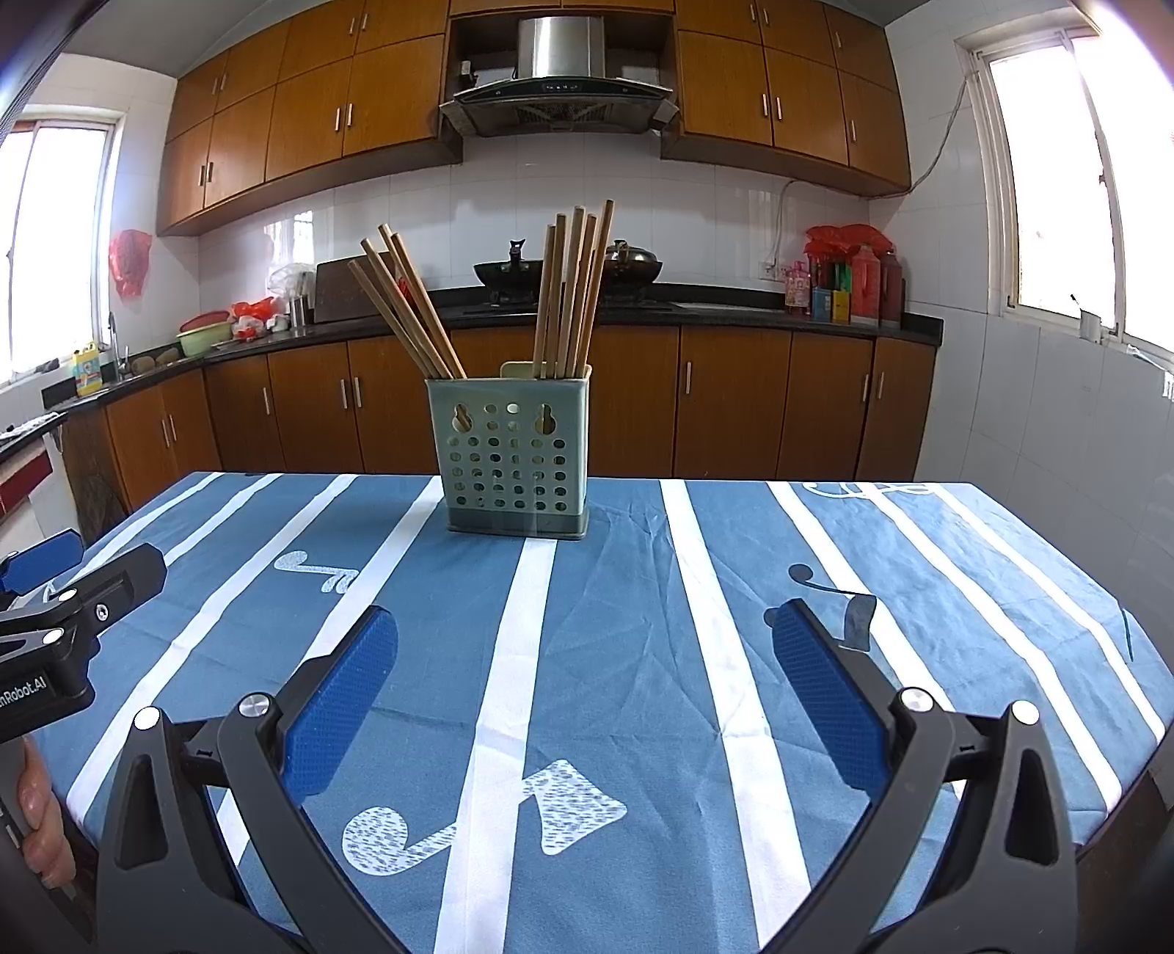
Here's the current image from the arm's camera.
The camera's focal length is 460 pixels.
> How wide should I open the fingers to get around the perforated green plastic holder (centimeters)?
~12.8 centimeters.
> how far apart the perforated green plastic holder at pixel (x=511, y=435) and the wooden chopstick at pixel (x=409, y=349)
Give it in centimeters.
~11.0 centimeters.
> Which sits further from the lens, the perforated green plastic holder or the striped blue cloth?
The perforated green plastic holder.
